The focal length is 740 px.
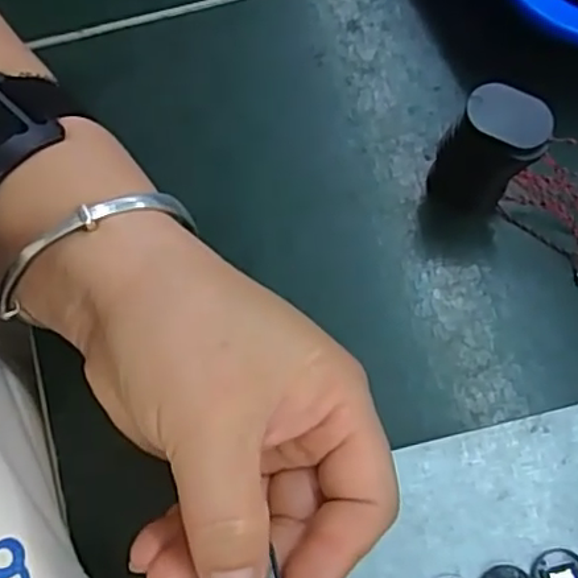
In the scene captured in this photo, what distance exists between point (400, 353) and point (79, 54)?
0.193 metres

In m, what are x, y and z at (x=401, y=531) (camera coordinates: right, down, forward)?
(0.040, 0.087, 0.262)

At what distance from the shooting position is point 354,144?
0.311 metres

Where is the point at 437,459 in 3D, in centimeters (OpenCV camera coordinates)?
(5.4, 6.3, 26.8)

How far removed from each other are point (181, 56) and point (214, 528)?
22.0cm

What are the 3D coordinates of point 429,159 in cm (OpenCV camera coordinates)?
(5.9, -5.4, 30.7)

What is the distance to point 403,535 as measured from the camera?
0.262 meters

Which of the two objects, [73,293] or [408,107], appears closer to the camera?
[73,293]

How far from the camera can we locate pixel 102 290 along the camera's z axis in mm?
207

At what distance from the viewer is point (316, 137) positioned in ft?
1.022

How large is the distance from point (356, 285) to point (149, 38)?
147 millimetres

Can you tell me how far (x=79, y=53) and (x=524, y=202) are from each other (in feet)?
0.666

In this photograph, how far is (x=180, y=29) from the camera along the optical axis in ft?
1.093

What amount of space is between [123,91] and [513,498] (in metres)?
0.231

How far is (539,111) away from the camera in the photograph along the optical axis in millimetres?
239

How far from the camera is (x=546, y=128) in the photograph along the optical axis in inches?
9.43

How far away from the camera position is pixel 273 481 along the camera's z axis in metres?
0.224

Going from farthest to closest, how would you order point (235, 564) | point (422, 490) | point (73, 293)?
point (422, 490)
point (73, 293)
point (235, 564)

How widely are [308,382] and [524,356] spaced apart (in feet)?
0.390

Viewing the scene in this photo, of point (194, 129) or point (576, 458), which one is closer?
point (576, 458)

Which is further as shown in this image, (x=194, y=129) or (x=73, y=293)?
(x=194, y=129)

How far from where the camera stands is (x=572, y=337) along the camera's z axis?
28.5 cm

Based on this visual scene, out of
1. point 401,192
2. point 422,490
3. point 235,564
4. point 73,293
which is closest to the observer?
point 235,564
